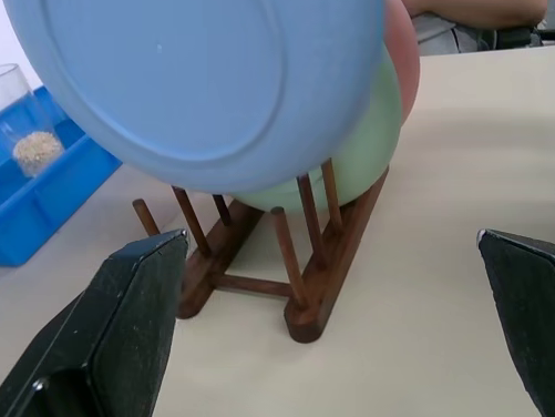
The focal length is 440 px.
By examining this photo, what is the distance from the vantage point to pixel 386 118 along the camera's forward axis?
283 mm

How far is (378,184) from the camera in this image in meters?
0.37

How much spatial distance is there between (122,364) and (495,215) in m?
0.32

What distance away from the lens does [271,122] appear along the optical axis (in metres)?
0.20

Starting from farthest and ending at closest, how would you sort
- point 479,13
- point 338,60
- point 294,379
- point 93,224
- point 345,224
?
point 479,13, point 93,224, point 345,224, point 294,379, point 338,60

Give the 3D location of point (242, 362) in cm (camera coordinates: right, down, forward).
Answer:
(-2.1, 9.3, 26.3)

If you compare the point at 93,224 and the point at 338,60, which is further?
the point at 93,224

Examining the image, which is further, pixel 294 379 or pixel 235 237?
pixel 235 237

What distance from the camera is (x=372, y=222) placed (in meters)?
0.34

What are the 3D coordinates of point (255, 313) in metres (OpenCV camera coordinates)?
(-0.015, 0.071, 0.293)

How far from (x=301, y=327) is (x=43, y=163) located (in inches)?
17.00

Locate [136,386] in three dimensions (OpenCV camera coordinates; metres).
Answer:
(-0.023, 0.029, 0.071)

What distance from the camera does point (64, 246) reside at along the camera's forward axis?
1.356 ft

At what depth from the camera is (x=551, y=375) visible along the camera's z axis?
7.3cm

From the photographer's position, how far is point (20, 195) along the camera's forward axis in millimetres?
398

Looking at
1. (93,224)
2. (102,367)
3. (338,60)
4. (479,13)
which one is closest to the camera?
(102,367)

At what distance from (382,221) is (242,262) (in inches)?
4.51

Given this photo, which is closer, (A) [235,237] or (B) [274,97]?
(B) [274,97]

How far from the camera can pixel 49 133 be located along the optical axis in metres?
0.55

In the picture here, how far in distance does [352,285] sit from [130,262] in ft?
0.77

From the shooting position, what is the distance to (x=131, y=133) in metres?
0.23

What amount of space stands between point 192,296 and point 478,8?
83.3 centimetres

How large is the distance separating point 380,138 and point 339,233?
0.247ft
